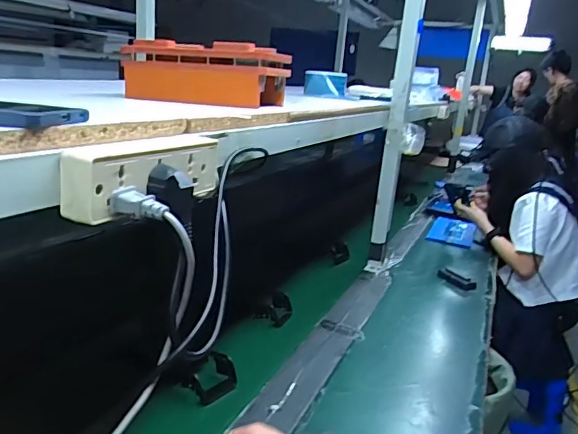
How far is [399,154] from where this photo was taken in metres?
1.39

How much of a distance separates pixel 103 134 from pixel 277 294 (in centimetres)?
79.9

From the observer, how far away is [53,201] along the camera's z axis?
14.20 inches

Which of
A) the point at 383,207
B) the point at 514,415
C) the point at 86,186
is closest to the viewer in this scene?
the point at 86,186

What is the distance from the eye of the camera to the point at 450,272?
1469 millimetres

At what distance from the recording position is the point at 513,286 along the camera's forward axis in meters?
1.76

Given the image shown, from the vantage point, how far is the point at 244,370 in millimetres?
962

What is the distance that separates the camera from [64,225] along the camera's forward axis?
4.418 feet

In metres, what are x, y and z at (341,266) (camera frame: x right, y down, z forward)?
(0.152, 0.144, 1.451)

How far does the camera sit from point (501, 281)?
70.27 inches

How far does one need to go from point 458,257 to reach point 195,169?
1.47 meters

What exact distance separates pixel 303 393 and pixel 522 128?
49.86 inches

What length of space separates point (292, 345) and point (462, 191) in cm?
107.3

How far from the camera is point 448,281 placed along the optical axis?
1442 millimetres

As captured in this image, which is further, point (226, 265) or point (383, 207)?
point (383, 207)

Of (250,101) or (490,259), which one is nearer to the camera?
(250,101)

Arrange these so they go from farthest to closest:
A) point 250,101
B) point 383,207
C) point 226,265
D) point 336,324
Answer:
point 383,207, point 336,324, point 250,101, point 226,265

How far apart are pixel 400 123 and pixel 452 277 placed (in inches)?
18.40

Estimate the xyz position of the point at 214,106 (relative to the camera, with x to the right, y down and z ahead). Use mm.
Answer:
(-116, -173, 786)

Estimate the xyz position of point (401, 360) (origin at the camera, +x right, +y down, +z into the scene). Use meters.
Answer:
(0.239, 0.304, 1.069)

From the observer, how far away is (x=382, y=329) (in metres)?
1.12

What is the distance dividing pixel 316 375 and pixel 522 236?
1.07m

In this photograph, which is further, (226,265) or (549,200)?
(549,200)
